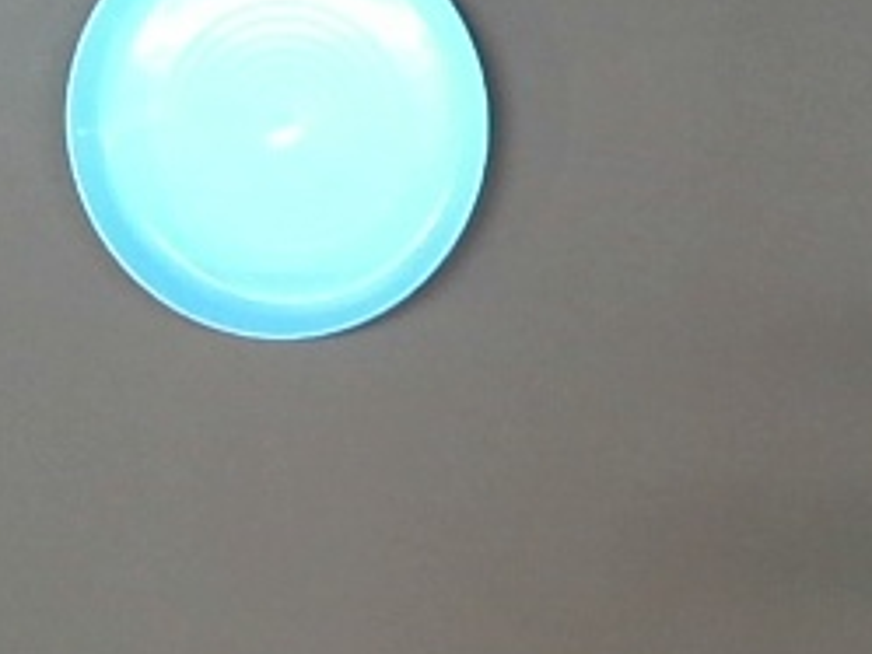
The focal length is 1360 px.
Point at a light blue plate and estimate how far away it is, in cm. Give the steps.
Location: (278, 127)
Edges: (68, 122), (485, 122)
Span in the image = 485 − 68 = 417 px
Physical span ≈ 18.3 cm
Depth = focal length × physical span / span in the image = 1360 × 18.3 / 417 = 59.7 cm
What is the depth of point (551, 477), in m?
0.623
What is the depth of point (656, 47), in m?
0.586
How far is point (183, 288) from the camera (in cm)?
60.8
